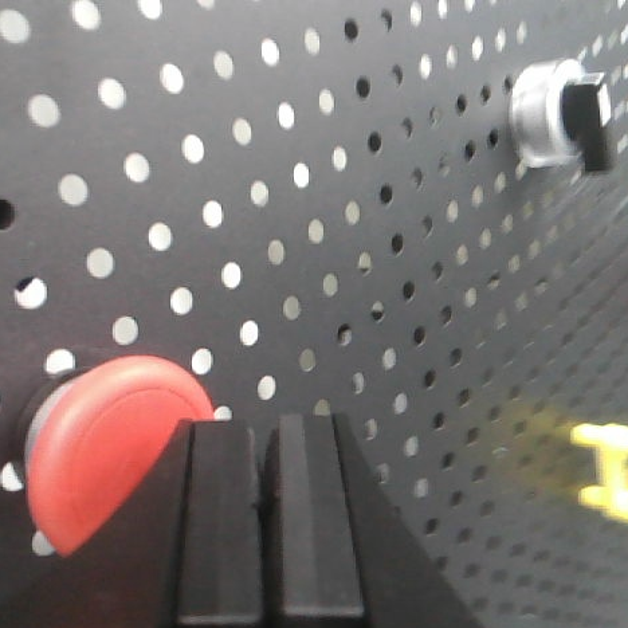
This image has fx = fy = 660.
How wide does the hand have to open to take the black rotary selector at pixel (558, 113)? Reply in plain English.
About 33 mm across.
